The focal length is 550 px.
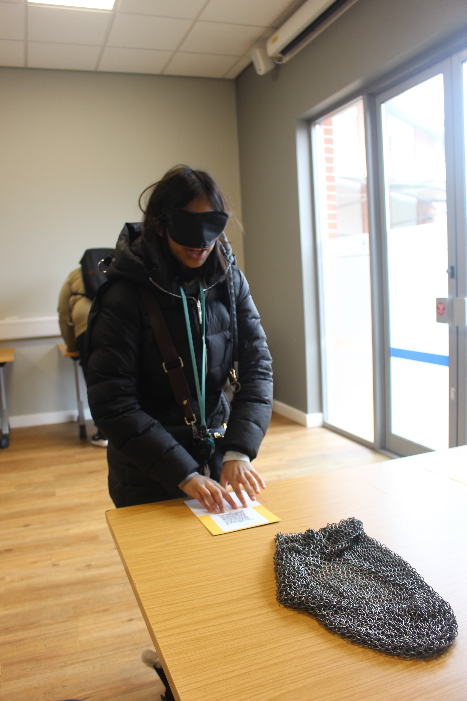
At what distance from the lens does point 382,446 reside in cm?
372

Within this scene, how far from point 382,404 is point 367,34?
2.27 meters

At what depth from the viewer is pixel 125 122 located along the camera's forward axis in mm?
4965

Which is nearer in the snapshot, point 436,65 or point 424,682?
point 424,682

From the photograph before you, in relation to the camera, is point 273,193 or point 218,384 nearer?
point 218,384

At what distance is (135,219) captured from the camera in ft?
16.7

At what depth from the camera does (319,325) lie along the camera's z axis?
438cm

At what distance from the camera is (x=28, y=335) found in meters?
4.82

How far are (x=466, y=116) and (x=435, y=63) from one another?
1.27ft

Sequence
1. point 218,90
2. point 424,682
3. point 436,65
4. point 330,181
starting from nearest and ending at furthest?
point 424,682 → point 436,65 → point 330,181 → point 218,90

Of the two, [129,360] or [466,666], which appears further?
[129,360]

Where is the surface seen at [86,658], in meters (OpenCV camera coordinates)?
(-0.49, 1.03, 1.82)

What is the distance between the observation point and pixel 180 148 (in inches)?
204

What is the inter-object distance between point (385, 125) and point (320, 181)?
33.1 inches

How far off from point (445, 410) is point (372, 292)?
3.04 ft

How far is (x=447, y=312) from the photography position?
9.75 ft

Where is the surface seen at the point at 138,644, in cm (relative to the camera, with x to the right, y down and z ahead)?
(-33, 101, 189)

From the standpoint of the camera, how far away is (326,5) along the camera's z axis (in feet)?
11.1

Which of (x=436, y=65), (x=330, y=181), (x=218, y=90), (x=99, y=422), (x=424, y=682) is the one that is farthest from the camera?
(x=218, y=90)

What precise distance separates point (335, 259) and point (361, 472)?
2.93m

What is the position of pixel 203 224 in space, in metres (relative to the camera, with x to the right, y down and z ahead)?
(-0.07, -0.31, 1.33)

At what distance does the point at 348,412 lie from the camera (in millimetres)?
4145

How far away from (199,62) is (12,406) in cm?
344
